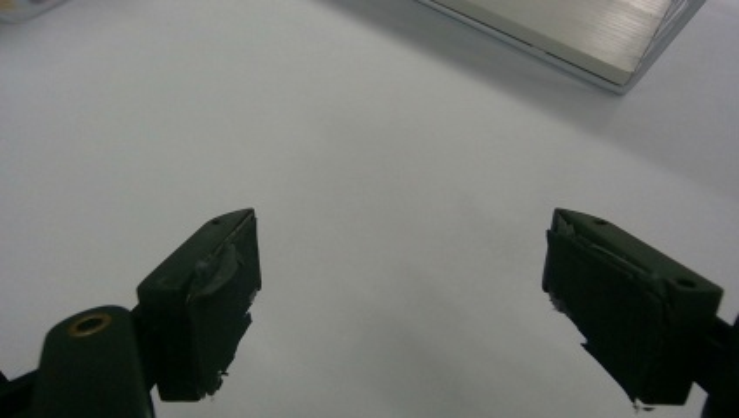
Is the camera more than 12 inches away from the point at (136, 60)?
no

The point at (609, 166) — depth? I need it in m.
0.208 meters

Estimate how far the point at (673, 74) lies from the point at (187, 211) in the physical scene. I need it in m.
0.305 meters

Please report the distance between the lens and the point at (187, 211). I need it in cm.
18.4 centimeters

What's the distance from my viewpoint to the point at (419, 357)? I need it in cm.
15.6 centimeters

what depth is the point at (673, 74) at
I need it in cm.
24.4 centimeters

